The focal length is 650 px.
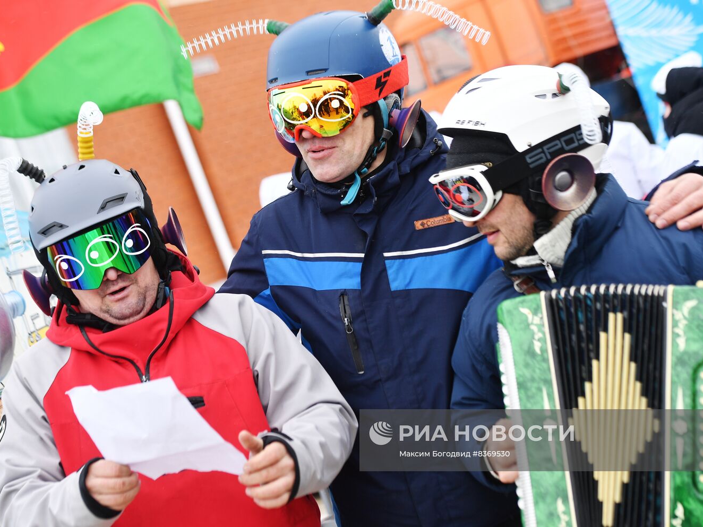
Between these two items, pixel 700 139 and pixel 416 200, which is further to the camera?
pixel 700 139

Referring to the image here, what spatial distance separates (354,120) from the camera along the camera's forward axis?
2.62m

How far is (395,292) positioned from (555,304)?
693 millimetres

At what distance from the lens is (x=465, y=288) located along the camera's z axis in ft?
8.15

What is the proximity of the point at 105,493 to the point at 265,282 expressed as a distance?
111 centimetres

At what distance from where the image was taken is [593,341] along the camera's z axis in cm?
194

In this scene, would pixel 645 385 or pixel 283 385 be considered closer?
pixel 645 385

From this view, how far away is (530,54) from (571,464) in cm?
416

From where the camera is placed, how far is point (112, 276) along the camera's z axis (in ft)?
7.43

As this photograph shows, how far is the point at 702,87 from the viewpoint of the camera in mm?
4801

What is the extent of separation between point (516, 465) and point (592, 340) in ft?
1.56

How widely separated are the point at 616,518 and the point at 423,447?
2.56ft

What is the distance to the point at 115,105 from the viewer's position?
14.7 ft

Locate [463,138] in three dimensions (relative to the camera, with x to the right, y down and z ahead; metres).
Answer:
(0.38, -0.43, 2.24)

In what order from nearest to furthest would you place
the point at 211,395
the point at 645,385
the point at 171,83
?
the point at 645,385, the point at 211,395, the point at 171,83

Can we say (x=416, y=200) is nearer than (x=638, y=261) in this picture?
No

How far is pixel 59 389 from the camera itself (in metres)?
2.21

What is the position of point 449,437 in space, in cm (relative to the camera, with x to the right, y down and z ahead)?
(37, 65, 246)

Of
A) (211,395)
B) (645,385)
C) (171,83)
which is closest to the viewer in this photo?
(645,385)

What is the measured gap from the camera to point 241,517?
2202 mm

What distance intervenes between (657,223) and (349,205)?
1.12 metres

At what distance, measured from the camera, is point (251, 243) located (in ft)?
9.19

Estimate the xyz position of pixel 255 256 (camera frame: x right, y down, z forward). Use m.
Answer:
(-0.41, -0.03, 2.78)
